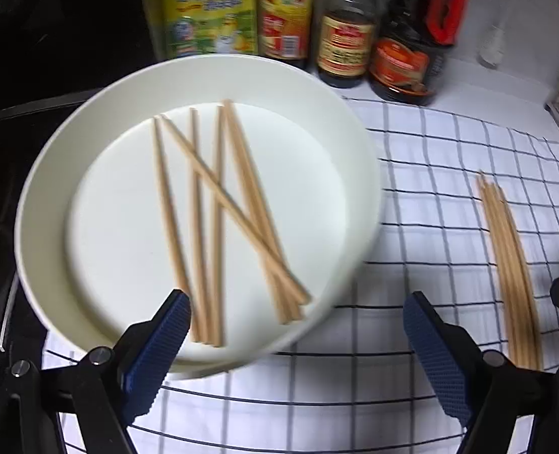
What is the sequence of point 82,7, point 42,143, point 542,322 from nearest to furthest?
point 542,322
point 82,7
point 42,143

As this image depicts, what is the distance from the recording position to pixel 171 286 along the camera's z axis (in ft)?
0.715

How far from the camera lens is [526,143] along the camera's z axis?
12.33 inches

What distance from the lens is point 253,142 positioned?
28.6 cm

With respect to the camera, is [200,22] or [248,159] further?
[200,22]

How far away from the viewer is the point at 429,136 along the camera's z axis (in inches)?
12.41

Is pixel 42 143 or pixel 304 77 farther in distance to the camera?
pixel 42 143

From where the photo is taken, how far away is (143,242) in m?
0.235

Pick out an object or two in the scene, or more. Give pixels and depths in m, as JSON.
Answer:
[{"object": "white checked cloth", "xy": [425, 186], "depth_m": 0.292}, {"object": "white round dish", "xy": [46, 176], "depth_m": 0.220}, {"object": "yellow seasoning pouch", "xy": [210, 9], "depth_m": 0.325}]

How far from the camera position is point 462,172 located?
0.991 feet

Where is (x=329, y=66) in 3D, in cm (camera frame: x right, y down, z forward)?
(6.0, -19.9, 34.5)

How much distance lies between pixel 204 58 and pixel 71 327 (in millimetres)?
267

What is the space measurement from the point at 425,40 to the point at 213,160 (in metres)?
0.267

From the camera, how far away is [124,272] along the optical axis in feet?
0.730

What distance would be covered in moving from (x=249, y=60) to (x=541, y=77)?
1.682 ft

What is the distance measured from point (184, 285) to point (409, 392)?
18.9cm

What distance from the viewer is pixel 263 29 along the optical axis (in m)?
0.323

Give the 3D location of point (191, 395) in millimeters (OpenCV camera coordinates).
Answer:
(-66, 125, 199)
